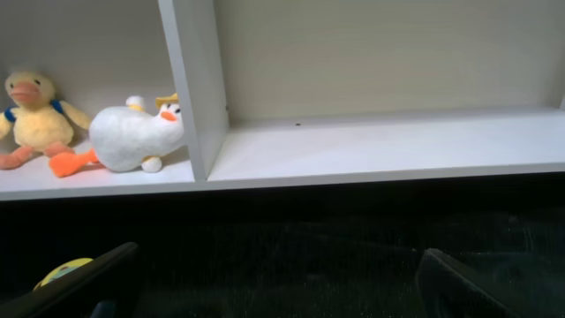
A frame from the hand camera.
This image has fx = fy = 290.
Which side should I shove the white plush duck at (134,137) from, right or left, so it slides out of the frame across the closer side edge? right
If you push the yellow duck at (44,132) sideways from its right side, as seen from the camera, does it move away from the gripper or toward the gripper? away from the gripper
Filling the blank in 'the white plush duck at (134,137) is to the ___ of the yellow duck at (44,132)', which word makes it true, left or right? right
